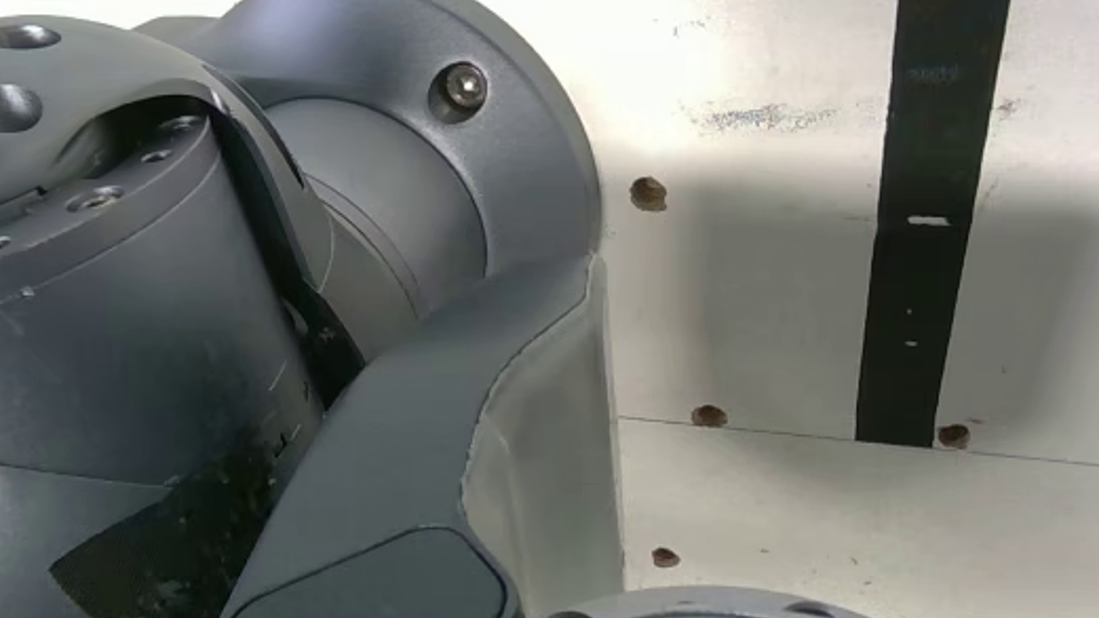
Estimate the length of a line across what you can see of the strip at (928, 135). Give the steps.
Actual span ~ 2.0 cm
Edges: (887, 131), (986, 141)
Span in the image = sqrt((986 - 887)**2 + (141 - 131)**2) = 100 px
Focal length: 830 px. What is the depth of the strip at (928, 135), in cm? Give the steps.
Distance from the camera = focal length * actual span / span in the image = 830 * 2.0 / 100 = 16.6 cm
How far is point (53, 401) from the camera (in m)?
0.092
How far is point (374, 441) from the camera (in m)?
0.085
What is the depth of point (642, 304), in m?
0.214
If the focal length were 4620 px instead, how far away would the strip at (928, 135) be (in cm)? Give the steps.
Distance from the camera = focal length * actual span / span in the image = 4620 * 2.0 / 100 = 92.4 cm
